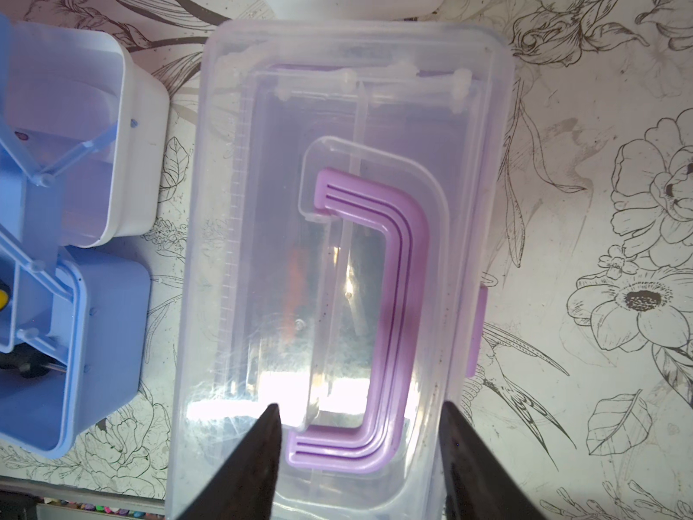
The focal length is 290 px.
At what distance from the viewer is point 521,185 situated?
222 mm

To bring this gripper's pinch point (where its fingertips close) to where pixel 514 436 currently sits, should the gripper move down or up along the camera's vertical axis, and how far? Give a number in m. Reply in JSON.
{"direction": "down", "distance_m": 0.086}

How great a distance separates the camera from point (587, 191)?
211 millimetres

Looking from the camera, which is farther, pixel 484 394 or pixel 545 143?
pixel 484 394

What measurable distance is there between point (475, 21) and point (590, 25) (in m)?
0.081

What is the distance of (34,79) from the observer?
323 millimetres

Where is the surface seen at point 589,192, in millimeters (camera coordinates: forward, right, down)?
(211, 183, -47)

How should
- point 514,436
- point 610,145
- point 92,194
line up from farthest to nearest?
point 92,194
point 514,436
point 610,145

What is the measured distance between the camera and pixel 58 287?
9.15 inches

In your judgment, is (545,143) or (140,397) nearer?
(545,143)

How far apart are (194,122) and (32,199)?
13.3 cm

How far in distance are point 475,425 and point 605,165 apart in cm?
21.5

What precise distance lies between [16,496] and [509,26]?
681 mm

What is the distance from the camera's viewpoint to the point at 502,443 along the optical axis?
0.782ft

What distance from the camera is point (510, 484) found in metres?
0.063

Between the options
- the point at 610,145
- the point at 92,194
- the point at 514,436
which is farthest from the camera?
the point at 92,194

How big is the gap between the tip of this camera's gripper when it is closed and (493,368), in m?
0.185

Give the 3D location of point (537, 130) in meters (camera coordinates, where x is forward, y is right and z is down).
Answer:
(0.216, 0.147, -0.093)

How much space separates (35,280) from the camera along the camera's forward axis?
0.224m

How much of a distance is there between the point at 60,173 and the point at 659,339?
452 millimetres

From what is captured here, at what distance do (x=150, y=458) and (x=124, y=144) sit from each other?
0.968 ft

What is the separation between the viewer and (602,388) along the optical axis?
21.8cm

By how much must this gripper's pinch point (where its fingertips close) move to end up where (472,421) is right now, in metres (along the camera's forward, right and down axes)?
(0.147, 0.101, 0.078)

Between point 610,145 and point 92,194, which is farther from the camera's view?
point 92,194

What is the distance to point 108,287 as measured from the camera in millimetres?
262

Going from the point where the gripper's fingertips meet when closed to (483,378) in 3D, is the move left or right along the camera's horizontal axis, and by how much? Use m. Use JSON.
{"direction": "right", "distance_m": 0.109}

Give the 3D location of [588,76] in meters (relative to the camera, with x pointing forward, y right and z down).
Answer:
(0.206, 0.180, -0.127)
